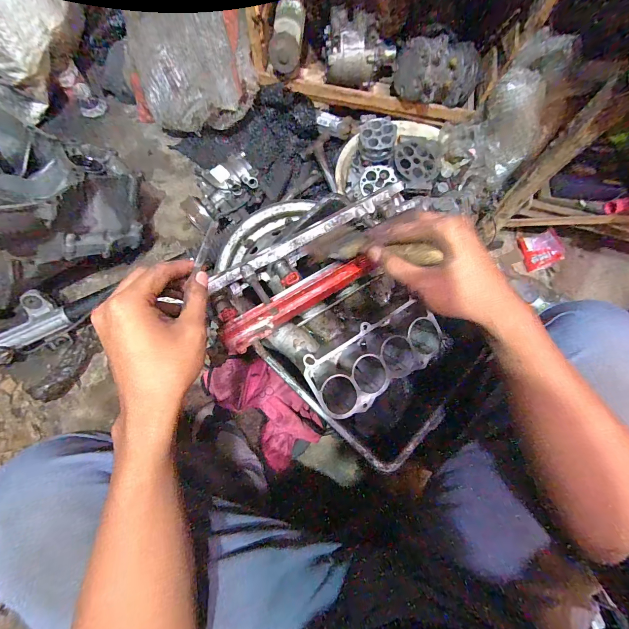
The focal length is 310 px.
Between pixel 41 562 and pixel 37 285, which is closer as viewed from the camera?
pixel 41 562

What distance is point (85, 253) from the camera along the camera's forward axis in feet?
2.17

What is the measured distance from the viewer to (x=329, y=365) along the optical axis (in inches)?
19.48

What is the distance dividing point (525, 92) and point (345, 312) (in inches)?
24.24

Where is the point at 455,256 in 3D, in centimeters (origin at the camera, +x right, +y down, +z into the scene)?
(11.9, -4.9, 26.4)

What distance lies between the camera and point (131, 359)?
0.752ft

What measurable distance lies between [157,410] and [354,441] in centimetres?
30.2

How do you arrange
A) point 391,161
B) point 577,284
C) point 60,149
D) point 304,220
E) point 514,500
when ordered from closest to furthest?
point 514,500, point 304,220, point 60,149, point 391,161, point 577,284

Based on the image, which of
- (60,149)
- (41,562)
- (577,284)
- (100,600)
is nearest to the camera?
(100,600)

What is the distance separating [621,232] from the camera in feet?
2.51

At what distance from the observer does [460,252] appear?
0.874 feet

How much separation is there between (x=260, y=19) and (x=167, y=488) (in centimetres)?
90.6

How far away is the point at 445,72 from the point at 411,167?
20.6 centimetres

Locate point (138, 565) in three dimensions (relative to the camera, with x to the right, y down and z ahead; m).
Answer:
(-0.132, 0.188, 0.234)

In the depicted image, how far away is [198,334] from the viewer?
26.0 centimetres

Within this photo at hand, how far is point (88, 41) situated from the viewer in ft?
2.71

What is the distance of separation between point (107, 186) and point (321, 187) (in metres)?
0.48

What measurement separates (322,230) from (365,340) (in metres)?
0.20

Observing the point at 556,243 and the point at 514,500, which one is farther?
the point at 556,243

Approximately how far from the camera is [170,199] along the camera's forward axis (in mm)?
862

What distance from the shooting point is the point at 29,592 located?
0.836 ft

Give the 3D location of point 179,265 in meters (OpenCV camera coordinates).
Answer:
(-0.119, -0.043, 0.275)

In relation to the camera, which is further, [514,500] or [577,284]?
[577,284]
